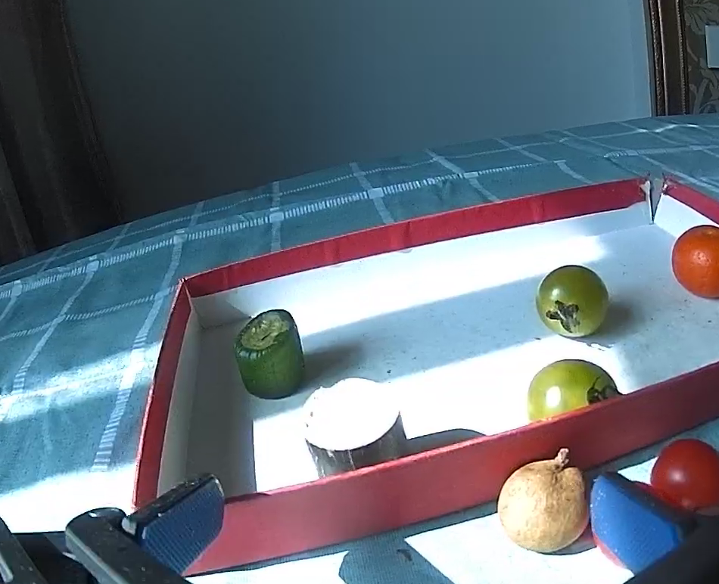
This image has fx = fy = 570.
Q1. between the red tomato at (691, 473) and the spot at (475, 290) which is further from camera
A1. spot at (475, 290)

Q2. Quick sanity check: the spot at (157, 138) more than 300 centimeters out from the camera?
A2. No

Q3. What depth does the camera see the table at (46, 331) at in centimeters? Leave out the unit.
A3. 37.9

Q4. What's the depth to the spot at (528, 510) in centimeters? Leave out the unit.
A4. 14.8

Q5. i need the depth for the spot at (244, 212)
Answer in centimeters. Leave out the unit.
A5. 54.9

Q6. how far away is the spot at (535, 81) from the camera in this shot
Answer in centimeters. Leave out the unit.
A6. 106.5

